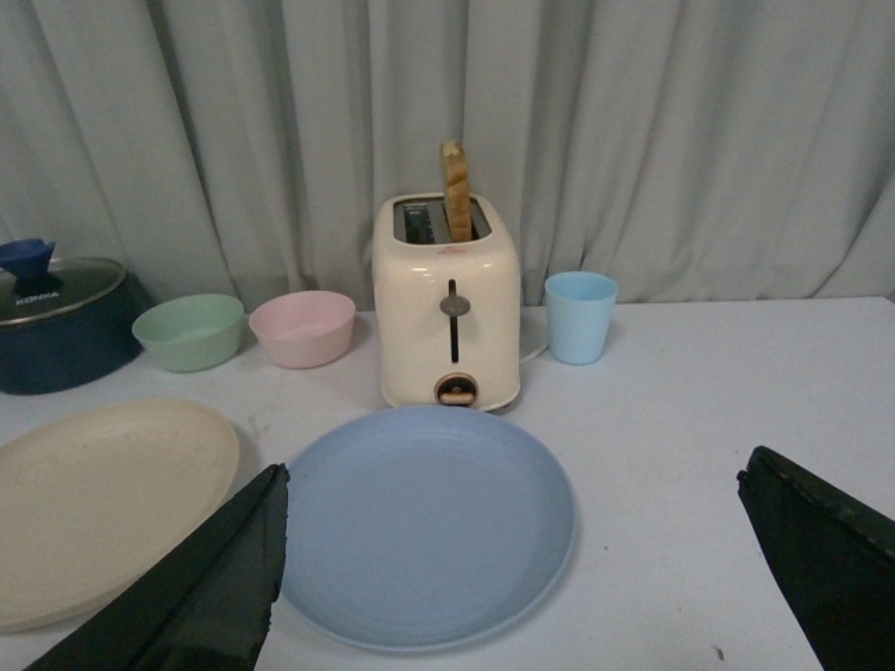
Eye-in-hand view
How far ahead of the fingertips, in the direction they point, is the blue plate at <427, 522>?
approximately 22.1cm
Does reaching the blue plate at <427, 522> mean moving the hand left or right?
left
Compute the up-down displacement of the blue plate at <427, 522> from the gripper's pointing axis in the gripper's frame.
down 26.0cm
